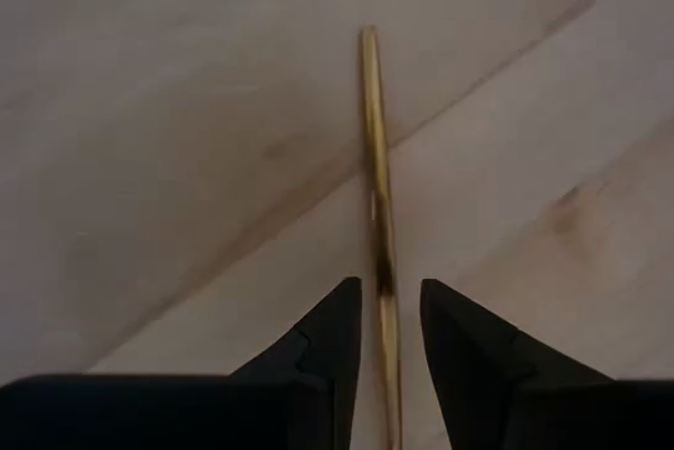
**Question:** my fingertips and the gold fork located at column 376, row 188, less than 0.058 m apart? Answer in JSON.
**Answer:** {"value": true}

